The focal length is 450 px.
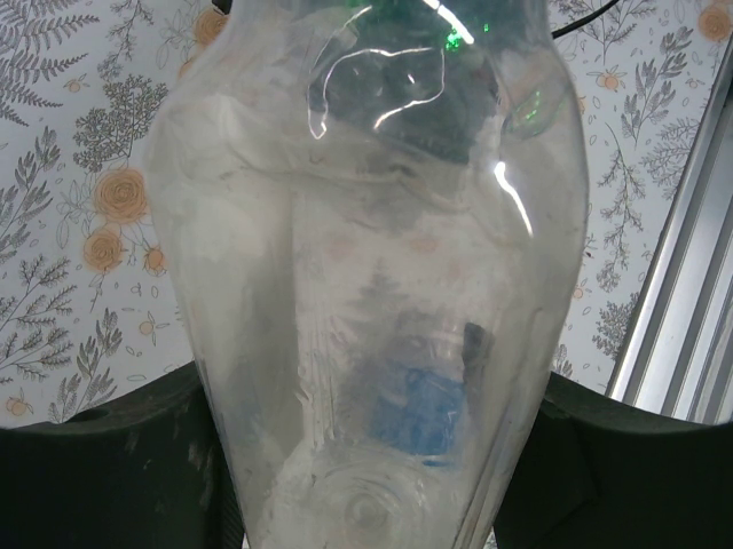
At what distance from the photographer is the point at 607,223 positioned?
33.8 cm

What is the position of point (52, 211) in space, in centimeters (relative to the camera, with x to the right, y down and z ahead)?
(-22.3, -4.6, 32.0)

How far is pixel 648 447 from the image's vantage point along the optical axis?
5.4 cm

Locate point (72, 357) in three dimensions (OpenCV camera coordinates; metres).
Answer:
(-0.201, 0.057, 0.309)

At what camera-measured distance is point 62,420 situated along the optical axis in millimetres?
305

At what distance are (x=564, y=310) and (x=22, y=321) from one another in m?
0.386

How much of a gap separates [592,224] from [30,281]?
411 mm

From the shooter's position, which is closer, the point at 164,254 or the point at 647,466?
the point at 647,466

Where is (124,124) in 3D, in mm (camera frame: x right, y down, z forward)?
(-176, -112, 329)

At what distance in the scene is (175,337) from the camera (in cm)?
31.4

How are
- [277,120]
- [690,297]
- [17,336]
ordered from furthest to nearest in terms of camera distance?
[690,297], [17,336], [277,120]

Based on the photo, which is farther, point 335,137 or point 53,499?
point 335,137

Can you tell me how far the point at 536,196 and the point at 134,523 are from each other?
0.312m

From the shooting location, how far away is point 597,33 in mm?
355

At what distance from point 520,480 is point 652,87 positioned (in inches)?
14.98

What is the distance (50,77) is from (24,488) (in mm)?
386

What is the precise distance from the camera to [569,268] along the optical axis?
330 millimetres

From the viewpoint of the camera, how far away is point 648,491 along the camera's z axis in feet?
0.180

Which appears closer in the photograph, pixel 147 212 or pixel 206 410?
pixel 206 410

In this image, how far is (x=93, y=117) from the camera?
0.329m

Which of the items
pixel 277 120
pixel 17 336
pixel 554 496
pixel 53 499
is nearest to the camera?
pixel 53 499

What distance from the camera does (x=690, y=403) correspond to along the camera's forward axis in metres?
0.327

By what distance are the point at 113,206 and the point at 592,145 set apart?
0.362 metres
